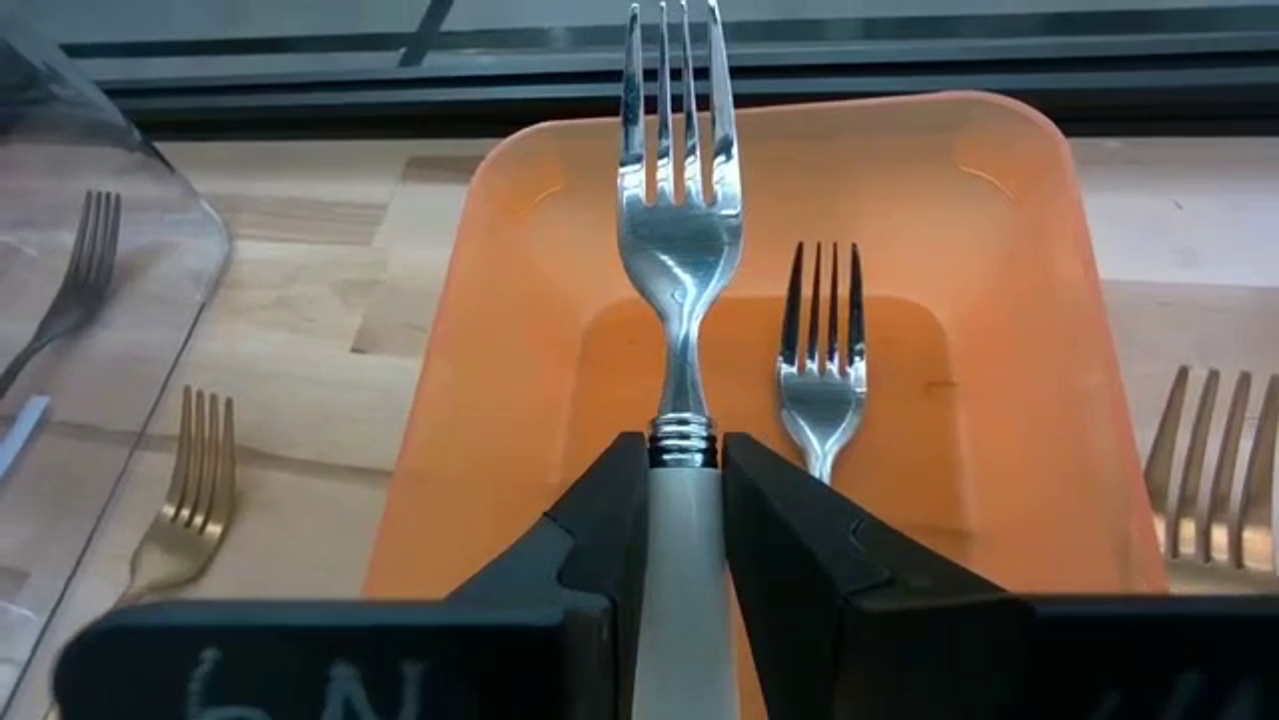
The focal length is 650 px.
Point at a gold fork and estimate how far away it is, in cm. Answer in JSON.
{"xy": [1214, 513], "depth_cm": 14.8}
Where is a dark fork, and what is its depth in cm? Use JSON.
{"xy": [86, 281], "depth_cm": 26.2}
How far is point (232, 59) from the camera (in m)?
0.30
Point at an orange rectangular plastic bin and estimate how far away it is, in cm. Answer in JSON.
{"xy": [988, 461], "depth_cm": 16.4}
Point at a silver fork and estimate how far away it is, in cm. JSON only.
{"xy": [824, 387], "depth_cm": 17.3}
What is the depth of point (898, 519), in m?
0.16
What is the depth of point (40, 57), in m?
0.21
